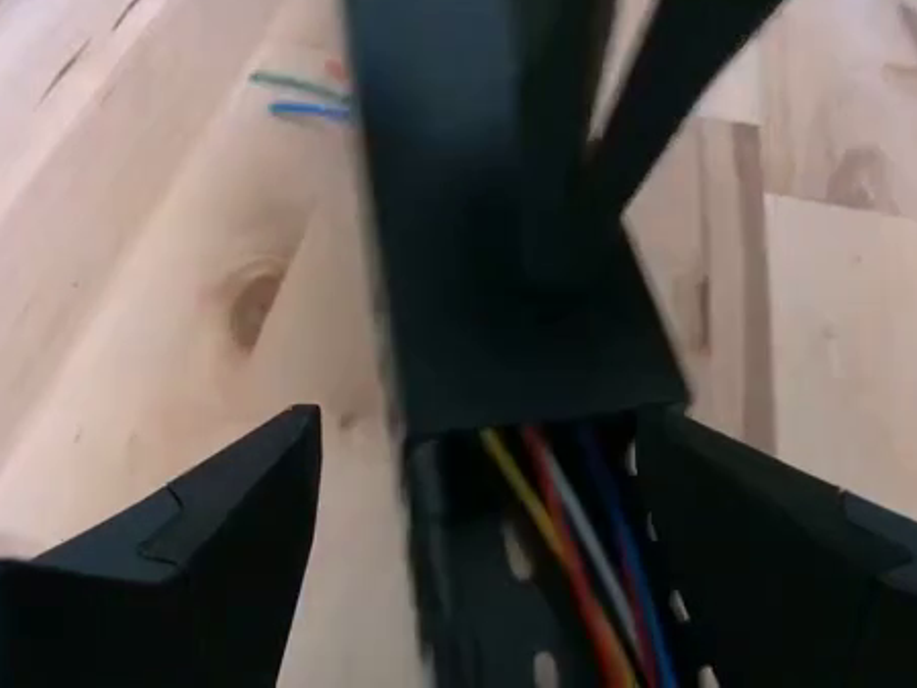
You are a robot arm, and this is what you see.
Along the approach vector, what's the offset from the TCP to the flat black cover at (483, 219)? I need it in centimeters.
Still 3.0cm.
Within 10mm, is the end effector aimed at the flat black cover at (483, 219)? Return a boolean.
False
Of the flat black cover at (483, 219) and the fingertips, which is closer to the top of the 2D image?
The flat black cover at (483, 219) is closer to the top edge than the fingertips.
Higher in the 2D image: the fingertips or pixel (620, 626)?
The fingertips are higher in the 2D image.
